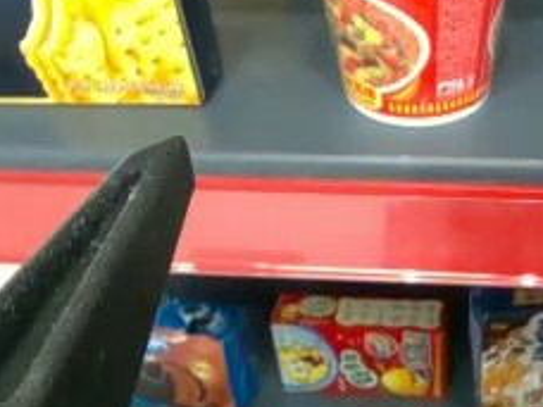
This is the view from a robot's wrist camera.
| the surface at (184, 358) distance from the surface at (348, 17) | 43.2 cm |
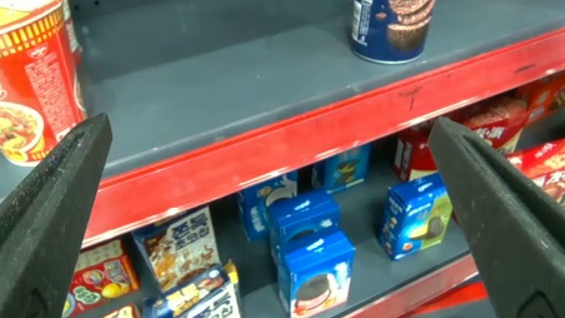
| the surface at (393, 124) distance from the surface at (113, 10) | 34.8 cm |
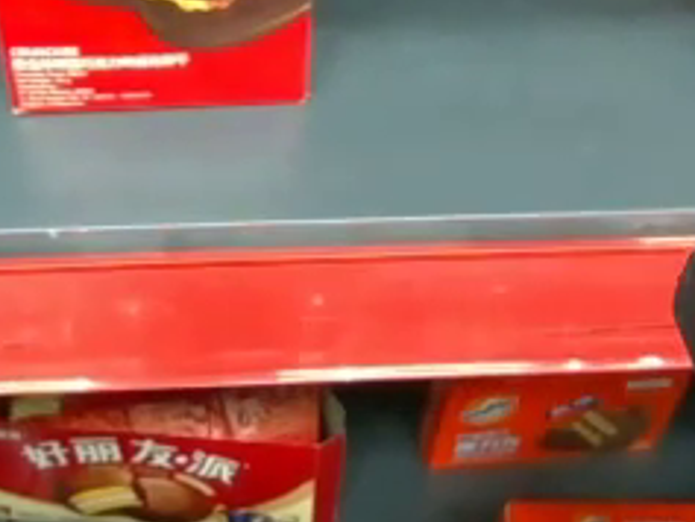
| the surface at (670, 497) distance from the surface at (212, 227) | 50.7 cm |
